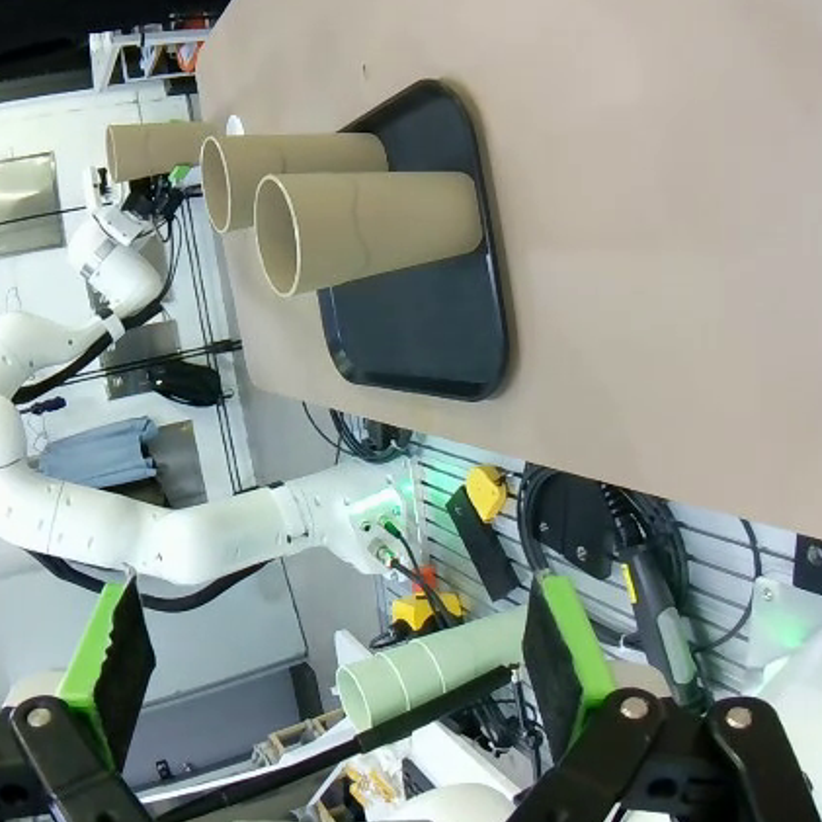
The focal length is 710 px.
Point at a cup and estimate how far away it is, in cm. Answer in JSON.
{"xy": [332, 229], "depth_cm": 45.8}
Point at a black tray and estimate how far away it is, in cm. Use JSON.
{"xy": [420, 330], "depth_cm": 64.8}
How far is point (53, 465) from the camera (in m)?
3.933
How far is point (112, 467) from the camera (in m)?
4.062
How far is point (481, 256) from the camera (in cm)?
53.2
